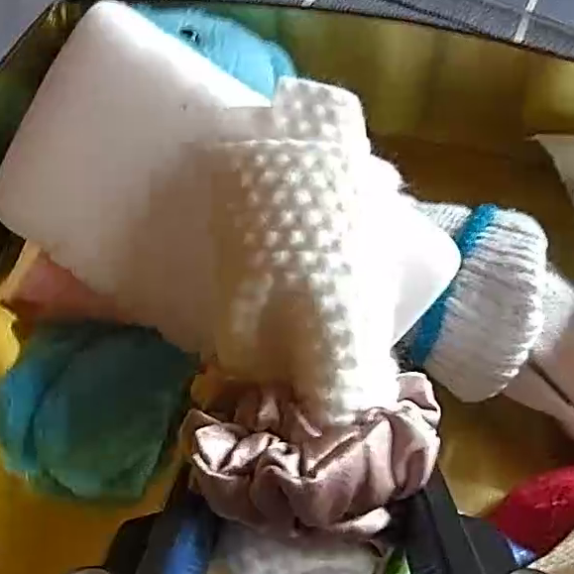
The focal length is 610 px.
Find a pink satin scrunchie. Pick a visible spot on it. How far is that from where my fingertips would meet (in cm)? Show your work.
Where the fingertips would meet: at (307, 463), depth ~ 13.1 cm
Pink satin scrunchie: at (308, 497), depth ~ 9.7 cm
Ahead = object depth - fingertip depth = 9.7 - 13.1 = -3.4 cm
Right of the fingertips ~ 0.0 cm
Down from the fingertips ~ -0.3 cm
Distance = sqrt(ahead**2 + right**2 + down**2) = sqrt((-3.4)**2 + 0.0**2 + (-0.3)**2) = 3.4 cm
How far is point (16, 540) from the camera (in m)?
0.140
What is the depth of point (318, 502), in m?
0.097
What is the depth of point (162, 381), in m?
0.129
